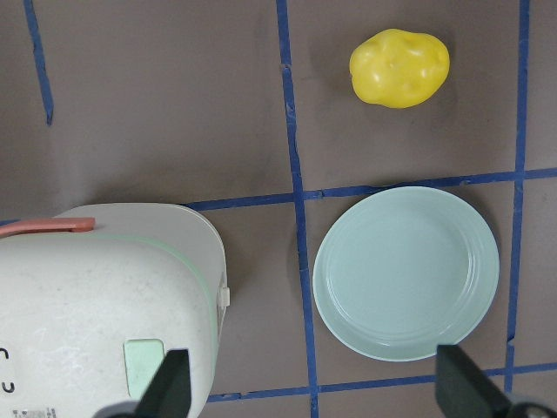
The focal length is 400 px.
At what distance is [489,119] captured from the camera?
41.7cm

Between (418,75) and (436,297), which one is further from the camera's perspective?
(436,297)

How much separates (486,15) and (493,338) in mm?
357

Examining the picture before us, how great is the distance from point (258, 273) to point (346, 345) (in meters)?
0.125

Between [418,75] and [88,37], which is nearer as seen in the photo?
[418,75]

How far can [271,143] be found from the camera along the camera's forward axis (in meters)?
0.420

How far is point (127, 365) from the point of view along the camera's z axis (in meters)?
0.268

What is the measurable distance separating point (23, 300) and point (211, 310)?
0.123 metres

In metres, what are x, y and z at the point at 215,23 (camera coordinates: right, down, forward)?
(-0.067, -0.179, 0.394)

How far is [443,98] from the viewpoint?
41.2cm

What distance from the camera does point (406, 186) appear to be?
1.368 ft

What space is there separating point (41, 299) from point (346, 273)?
0.291 meters

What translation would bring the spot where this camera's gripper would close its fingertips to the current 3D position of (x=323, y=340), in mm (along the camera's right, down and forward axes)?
(36, 98, 312)

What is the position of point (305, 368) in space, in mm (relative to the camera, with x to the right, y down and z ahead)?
(25, 194, 480)

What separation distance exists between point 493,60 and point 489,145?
0.086 metres

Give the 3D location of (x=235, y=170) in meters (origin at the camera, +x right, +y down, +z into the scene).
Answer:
(-0.051, -0.038, 0.425)

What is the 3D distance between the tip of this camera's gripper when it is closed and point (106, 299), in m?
0.161

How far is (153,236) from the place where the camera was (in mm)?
294

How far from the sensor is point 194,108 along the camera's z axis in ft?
1.348

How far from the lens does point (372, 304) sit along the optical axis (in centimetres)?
45.3

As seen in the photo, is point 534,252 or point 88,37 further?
point 534,252

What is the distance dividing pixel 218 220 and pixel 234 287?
8.0cm

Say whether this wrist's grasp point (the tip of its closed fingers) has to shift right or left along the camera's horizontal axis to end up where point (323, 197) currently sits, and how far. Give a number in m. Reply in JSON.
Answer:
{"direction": "right", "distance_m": 0.032}

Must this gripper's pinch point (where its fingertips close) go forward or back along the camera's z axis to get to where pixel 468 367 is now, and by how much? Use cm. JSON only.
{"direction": "back", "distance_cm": 3.2}

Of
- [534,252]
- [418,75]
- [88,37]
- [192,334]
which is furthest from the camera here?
[534,252]

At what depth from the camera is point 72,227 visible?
29.0cm

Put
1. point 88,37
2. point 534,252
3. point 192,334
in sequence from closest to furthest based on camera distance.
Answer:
point 192,334 < point 88,37 < point 534,252
